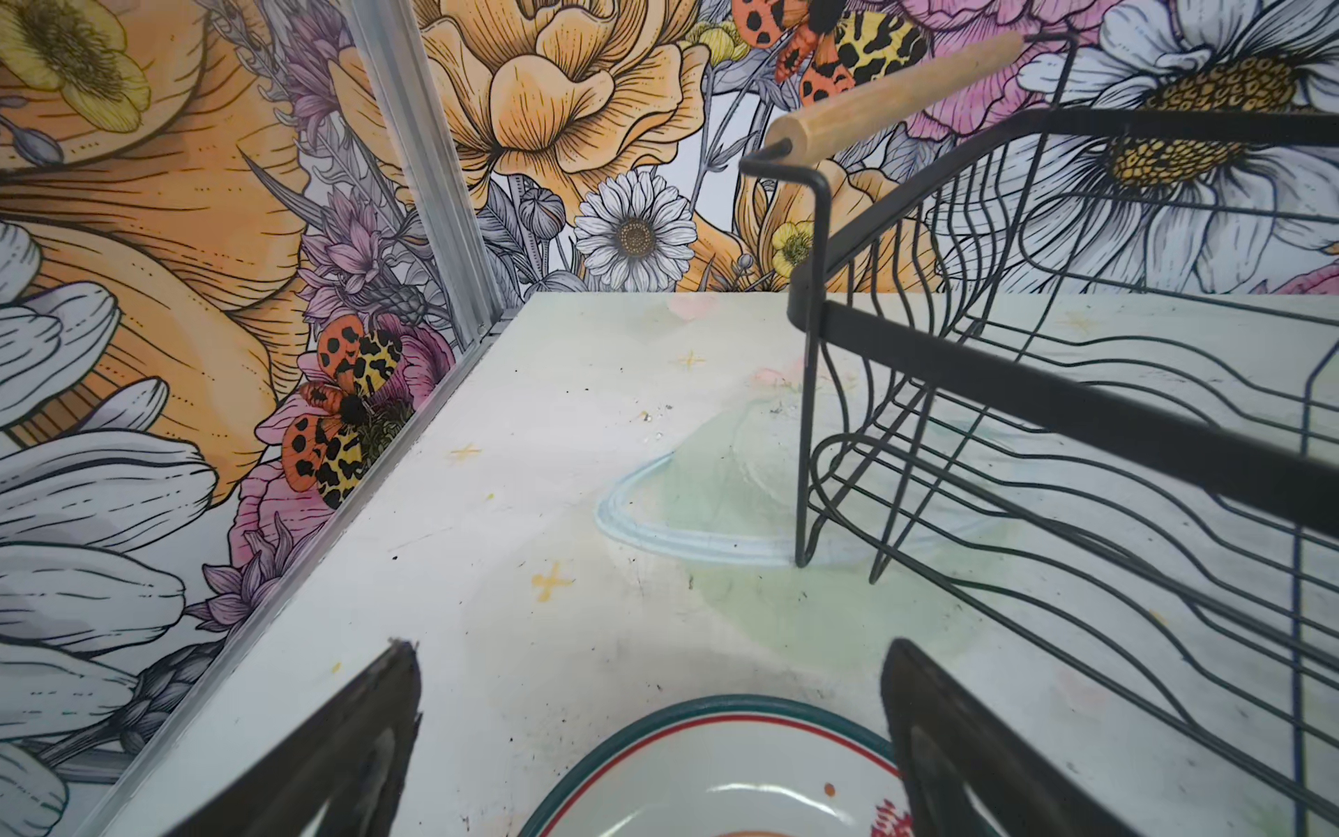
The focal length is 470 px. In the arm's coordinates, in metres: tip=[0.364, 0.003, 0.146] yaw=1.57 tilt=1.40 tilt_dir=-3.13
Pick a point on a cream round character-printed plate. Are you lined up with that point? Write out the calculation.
Cream round character-printed plate: at (736, 765)
Where the gripper would land, going straight down: below the image
Gap right in the image ≈ 0.022 m
Gap up in the image ≈ 0.016 m
Image right, in the arm's axes = (cos(yaw), sin(yaw)) = (cos(1.57), sin(1.57)) = (0.001, 1.000)
Image up, in the arm's axes = (-sin(yaw), cos(yaw)) = (-1.000, 0.001)
Move = gap right × image right + gap up × image up = 0.022 × (0.001, 1.000) + 0.016 × (-1.000, 0.001) = (-0.016, 0.022) m
New position = tip + move = (0.364, 0.003) + (-0.016, 0.022) = (0.348, 0.025) m
Distance to move = √((-0.016)² + 0.022²) = 0.027 m
Lined up (within 0.02 m)? 0.027 ≥ 0.02, so no
